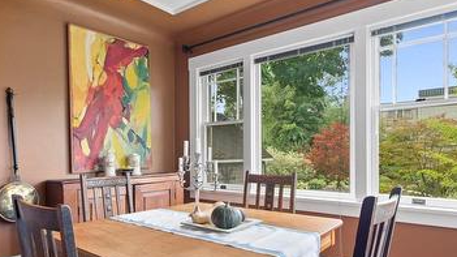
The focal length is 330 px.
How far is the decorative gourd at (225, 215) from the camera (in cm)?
165.5
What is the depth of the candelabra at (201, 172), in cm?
187.7
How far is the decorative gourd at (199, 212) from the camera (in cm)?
176.2
